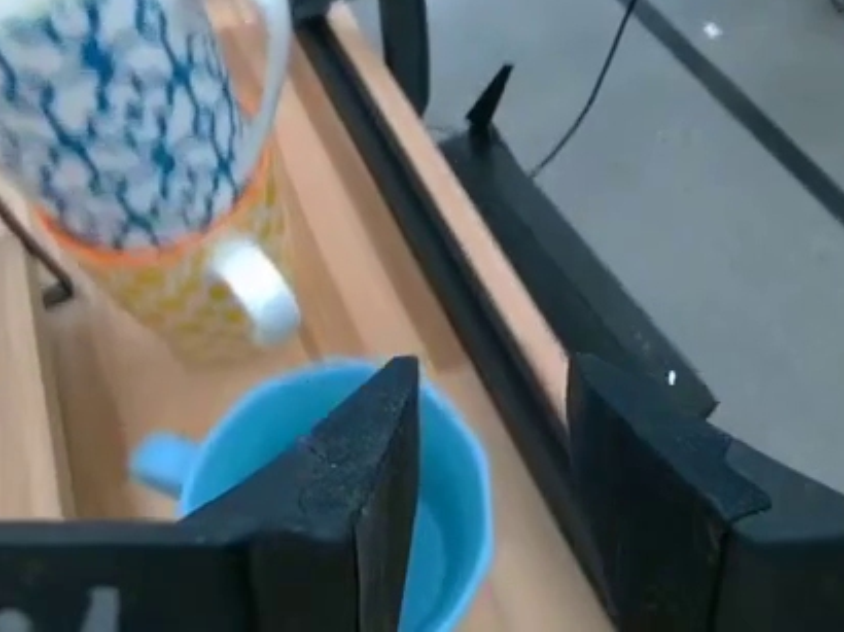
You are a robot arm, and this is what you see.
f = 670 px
Input: For the blue-flowered mug at pixel (x=33, y=21) and the yellow-patterned mug at pixel (x=202, y=289), which is closer to the gripper's fingertips?
Output: blue-flowered mug
Input: Judging by the picture, is the gripper right of the handle at pixel (x=243, y=268) or left of it?
Output: right
Input: If the blue-flowered mug at pixel (x=33, y=21) stays put, which way does the blue mug at pixel (x=184, y=468) go to reach it, right or left?
Output: left
Input: What vertical direction in the picture is the yellow-patterned mug at pixel (x=202, y=289) from the blue mug at pixel (x=184, y=468), up or down?
Output: up
Input: relative to the blue-flowered mug at pixel (x=33, y=21), is the handle at pixel (x=243, y=268) down or up in the photo
Output: down
